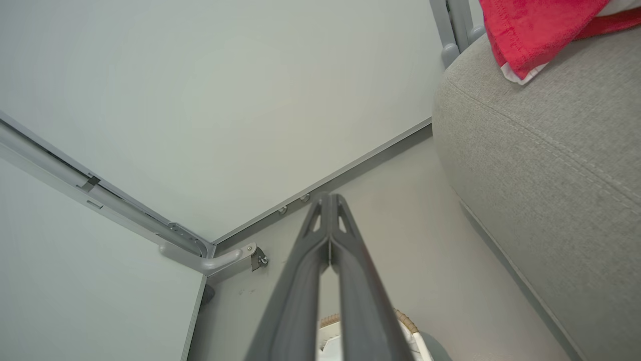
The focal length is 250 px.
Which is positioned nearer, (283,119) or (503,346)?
(503,346)

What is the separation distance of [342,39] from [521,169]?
1.546 ft

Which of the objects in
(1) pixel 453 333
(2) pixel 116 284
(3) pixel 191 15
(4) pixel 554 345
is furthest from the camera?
(2) pixel 116 284

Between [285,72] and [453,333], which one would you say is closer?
[453,333]

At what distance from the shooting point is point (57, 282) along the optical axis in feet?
1.60

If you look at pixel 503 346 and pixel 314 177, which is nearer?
pixel 503 346

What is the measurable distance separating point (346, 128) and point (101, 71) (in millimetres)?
595

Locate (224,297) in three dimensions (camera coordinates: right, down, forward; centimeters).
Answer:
(-32.2, 39.5, 82.5)

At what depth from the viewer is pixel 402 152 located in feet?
2.58

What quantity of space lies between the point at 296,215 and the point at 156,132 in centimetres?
49.5

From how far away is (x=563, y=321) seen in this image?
0.26m

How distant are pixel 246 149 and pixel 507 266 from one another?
66.2 centimetres

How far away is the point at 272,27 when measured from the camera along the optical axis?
1.720 feet

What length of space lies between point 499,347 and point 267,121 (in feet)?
2.18

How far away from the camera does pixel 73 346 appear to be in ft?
1.52

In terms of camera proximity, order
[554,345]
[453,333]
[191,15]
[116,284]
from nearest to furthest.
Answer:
[554,345] < [453,333] < [191,15] < [116,284]

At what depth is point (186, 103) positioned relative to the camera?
603mm

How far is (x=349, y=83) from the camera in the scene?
2.036 feet

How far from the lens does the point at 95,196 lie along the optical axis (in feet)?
2.26

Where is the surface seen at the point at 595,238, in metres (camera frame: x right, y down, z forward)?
(0.204, 0.043, 0.172)

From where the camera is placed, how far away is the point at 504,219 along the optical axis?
0.29m

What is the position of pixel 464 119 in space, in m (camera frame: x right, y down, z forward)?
(0.183, -0.077, 0.306)

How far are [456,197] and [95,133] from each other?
92.8cm
